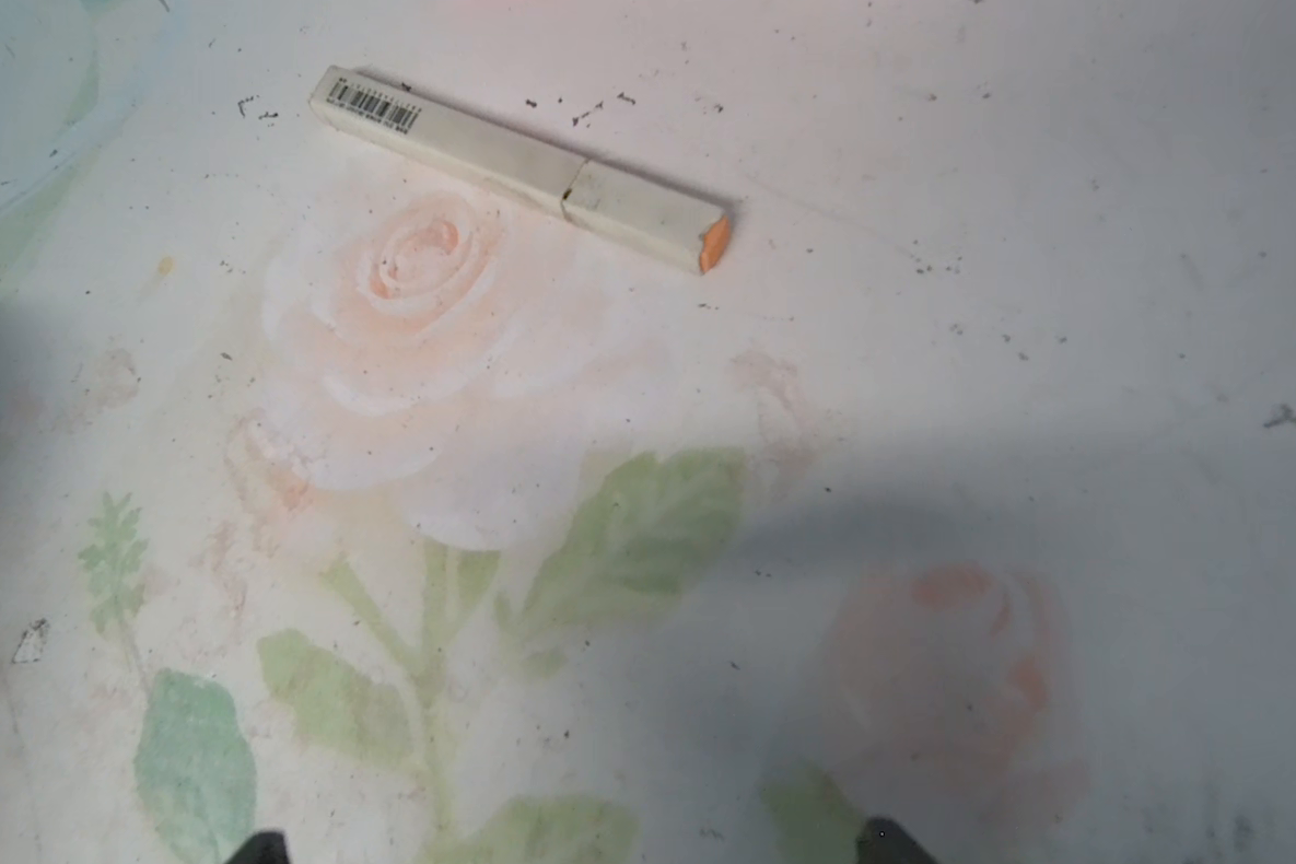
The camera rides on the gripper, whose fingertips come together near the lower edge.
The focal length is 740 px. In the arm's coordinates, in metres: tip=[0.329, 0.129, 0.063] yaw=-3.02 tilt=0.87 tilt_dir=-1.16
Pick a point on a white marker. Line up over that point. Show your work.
White marker: at (520, 170)
Going straight down, the gripper lands at: (645, 813)
Error right in the picture ≈ -0.024 m
Error up in the picture ≈ 0.138 m
Picture right, in the arm's axes = (cos(yaw), sin(yaw)) = (cos(-3.02), sin(-3.02)) = (-0.993, -0.121)
Picture up, in the arm's axes = (-sin(yaw), cos(yaw)) = (0.121, -0.993)
Move = error right · picture right + error up · picture up = -0.024 · (-0.993, -0.121) + 0.138 · (0.121, -0.993) = (0.041, -0.134) m
New position = tip + move = (0.329, 0.129) + (0.041, -0.134) = (0.370, -0.005) m
Length of the move = √(0.041² + (-0.134)²) = 0.140 m
Lined up before the move (within 0.02 m)? 0.140 ≥ 0.02, so no
